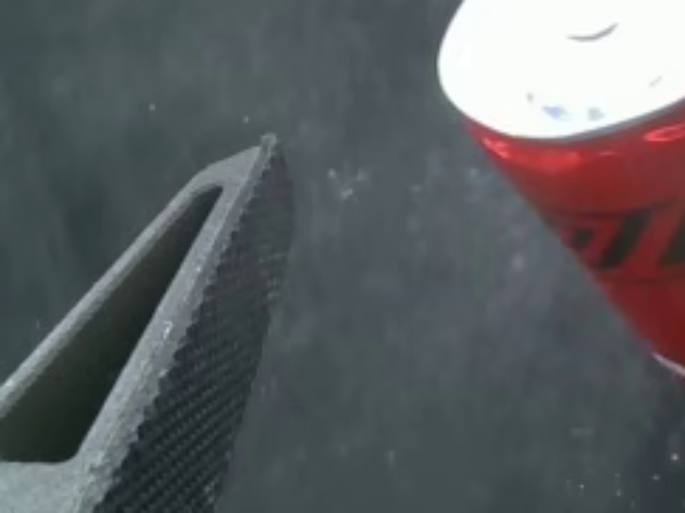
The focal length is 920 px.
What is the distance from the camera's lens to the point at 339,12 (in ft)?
1.356

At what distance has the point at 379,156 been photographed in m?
0.365

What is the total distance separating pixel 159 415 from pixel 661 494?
0.650ft

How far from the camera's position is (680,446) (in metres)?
0.255

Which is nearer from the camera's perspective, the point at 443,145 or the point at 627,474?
the point at 627,474

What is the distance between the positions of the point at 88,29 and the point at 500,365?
12.15 inches

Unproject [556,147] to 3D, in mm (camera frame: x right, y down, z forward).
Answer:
(36, -18, 151)

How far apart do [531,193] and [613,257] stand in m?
0.026

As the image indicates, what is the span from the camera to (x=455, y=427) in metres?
0.297

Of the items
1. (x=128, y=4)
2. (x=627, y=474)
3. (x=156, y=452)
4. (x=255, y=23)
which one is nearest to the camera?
(x=156, y=452)

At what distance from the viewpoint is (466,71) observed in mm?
162

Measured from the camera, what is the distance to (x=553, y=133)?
149mm

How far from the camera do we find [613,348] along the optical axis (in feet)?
0.915

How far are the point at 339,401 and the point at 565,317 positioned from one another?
0.084 metres

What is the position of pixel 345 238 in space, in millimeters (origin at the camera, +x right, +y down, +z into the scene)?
(3, -7, 355)

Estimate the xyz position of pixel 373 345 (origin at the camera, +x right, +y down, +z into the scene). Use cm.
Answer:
(1.2, 3.1, 32.8)

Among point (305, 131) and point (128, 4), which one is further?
point (128, 4)

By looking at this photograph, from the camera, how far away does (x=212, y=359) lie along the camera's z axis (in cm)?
10.7

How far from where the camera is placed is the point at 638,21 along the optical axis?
148mm

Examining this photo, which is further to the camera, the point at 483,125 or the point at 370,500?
the point at 370,500

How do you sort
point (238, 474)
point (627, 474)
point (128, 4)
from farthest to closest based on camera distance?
point (128, 4), point (238, 474), point (627, 474)

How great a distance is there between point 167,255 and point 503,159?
73 millimetres

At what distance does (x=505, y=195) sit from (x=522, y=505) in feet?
0.360
